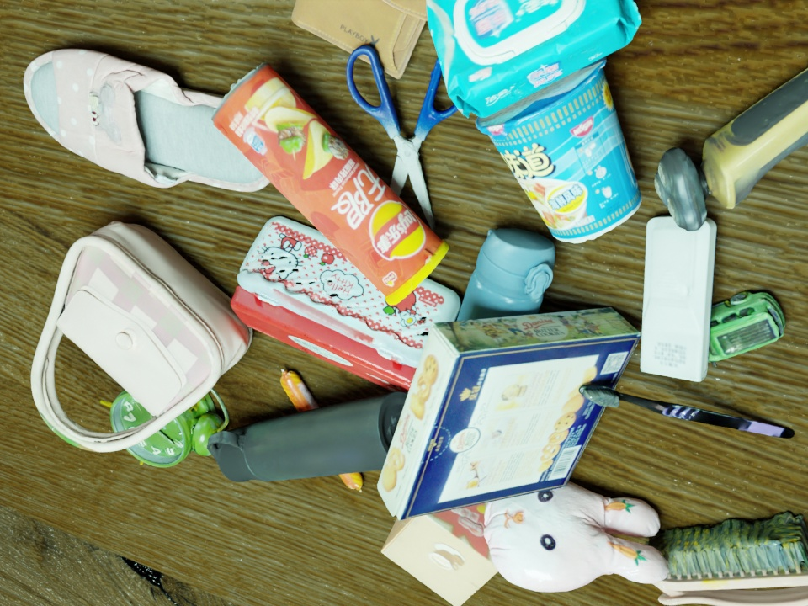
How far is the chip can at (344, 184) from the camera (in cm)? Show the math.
Edges: (233, 87), (424, 279)
Real size parallel to the image plane: about 22.6 cm
Apparent size = sqrt((424 - 233)^2 + (279 - 87)^2) = 271 px
Focal length: about 770 px
Depth = focal length * real size / apparent size = 770 * 22.6 / 271 = 64.2 cm
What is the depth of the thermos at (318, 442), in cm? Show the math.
Edges: (208, 447), (403, 405)
Real size parallel to the image plane: about 19.6 cm
Apparent size = sqrt((403 - 208)^2 + (447 - 405)^2) = 199 px
Depth = focal length * real size / apparent size = 770 * 19.6 / 199 = 75.8 cm
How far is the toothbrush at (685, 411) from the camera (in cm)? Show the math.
Edges: (579, 390), (790, 438)
Real size parallel to the image plane: about 17.6 cm
Apparent size = sqrt((790 - 579)^2 + (438 - 390)^2) = 216 px
Depth = focal length * real size / apparent size = 770 * 17.6 / 216 = 62.7 cm
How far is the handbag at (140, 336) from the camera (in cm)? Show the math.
Edges: (191, 265), (44, 422)
Real size parallel to the image plane: about 22.1 cm
Apparent size = sqrt((191 - 44)^2 + (422 - 265)^2) = 215 px
Depth = focal length * real size / apparent size = 770 * 22.1 / 215 = 79.1 cm
